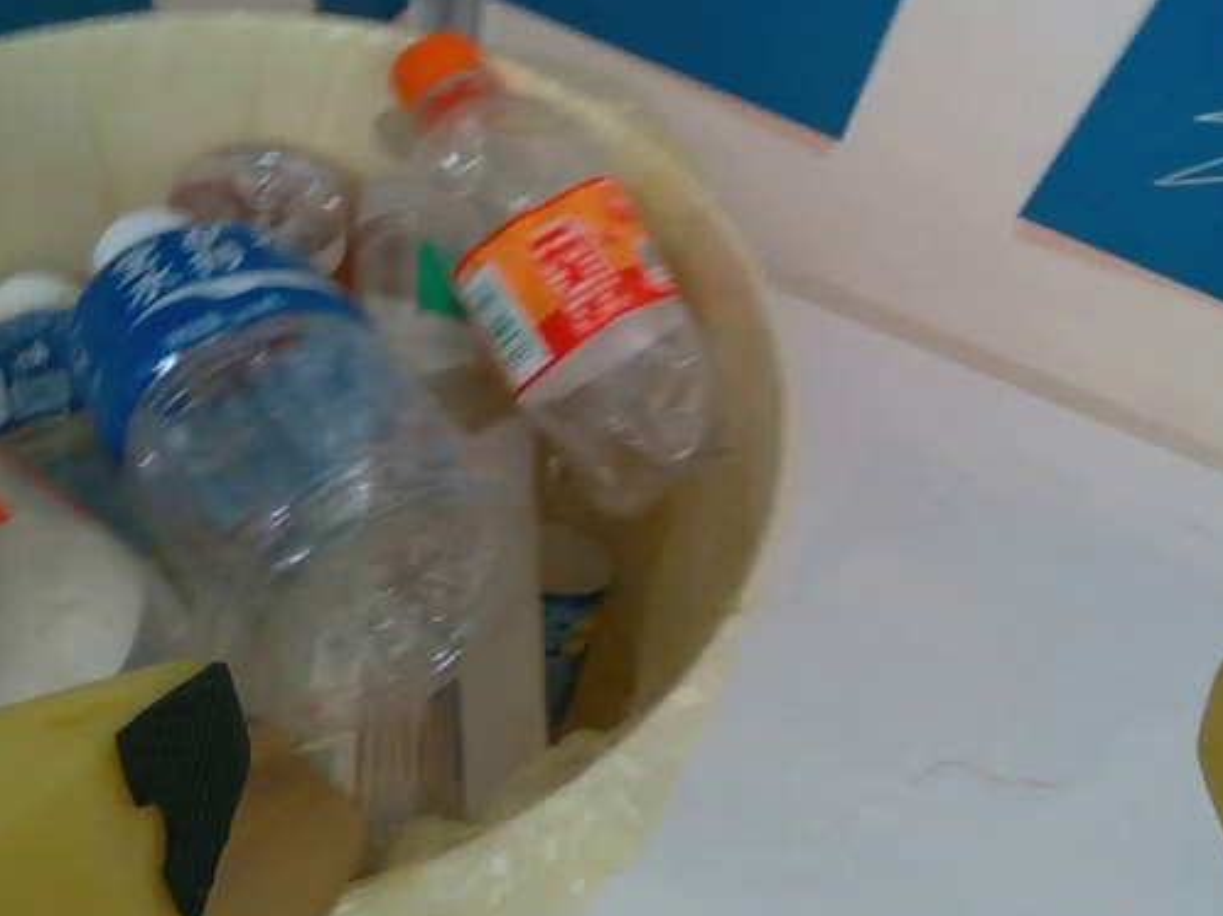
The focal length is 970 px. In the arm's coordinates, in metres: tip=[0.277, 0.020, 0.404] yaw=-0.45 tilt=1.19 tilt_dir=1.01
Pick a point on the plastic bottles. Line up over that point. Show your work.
Plastic bottles: at (286, 423)
Going straight down, the gripper lands: below the image
Error right in the image ≈ -0.073 m
Error up in the image ≈ 0.094 m
Image right, in the arm's axes = (cos(yaw), sin(yaw)) = (cos(-0.45), sin(-0.45)) = (0.900, -0.435)
Image up, in the arm's axes = (-sin(yaw), cos(yaw)) = (0.435, 0.900)
Move = error right × image right + error up × image up = -0.073 × (0.900, -0.435) + 0.094 × (0.435, 0.900) = (-0.025, 0.116) m
Goal = tip + move = (0.277, 0.020) + (-0.025, 0.116) = (0.252, 0.136) m
Distance to move = √((-0.025)² + 0.116²) = 0.119 m
Already lined up (within 0.02 m)? 0.119 ≥ 0.02, so no
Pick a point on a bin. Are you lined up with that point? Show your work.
Bin: at (747, 403)
Going straight down, the gripper lands: below the image
Error right in the image ≈ 0.038 m
Error up in the image ≈ 0.129 m
Image right, in the arm's axes = (cos(yaw), sin(yaw)) = (cos(-0.45), sin(-0.45)) = (0.900, -0.435)
Image up, in the arm's axes = (-sin(yaw), cos(yaw)) = (0.435, 0.900)
Move = error right × image right + error up × image up = 0.038 × (0.900, -0.435) + 0.129 × (0.435, 0.900) = (0.090, 0.100) m
Goal = tip + move = (0.277, 0.020) + (0.090, 0.100) = (0.367, 0.120) m
Distance to move = √(0.090² + 0.100²) = 0.135 m
Lined up (within 0.02 m)? 0.135 ≥ 0.02, so no
